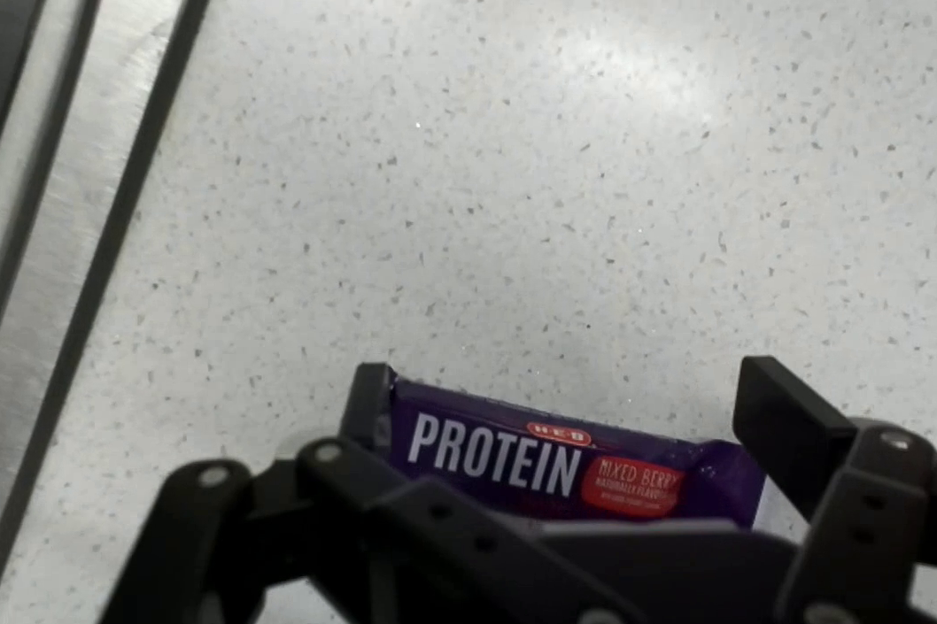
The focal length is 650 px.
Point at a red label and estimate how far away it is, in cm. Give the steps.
Pixel: (630, 485)
Edges: (584, 477), (676, 497)
Apparent size = sqrt((676 - 584)^2 + (497 - 477)^2) = 94 px
Real size ≈ 3.4 cm
Distance = focal length * real size / apparent size = 650 * 3.4 / 94 = 23.5 cm
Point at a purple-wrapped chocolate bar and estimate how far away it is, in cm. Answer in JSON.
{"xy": [551, 467], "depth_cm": 21.7}
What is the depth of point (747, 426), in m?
0.154
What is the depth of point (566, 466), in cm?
21.7
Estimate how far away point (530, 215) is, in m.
0.220
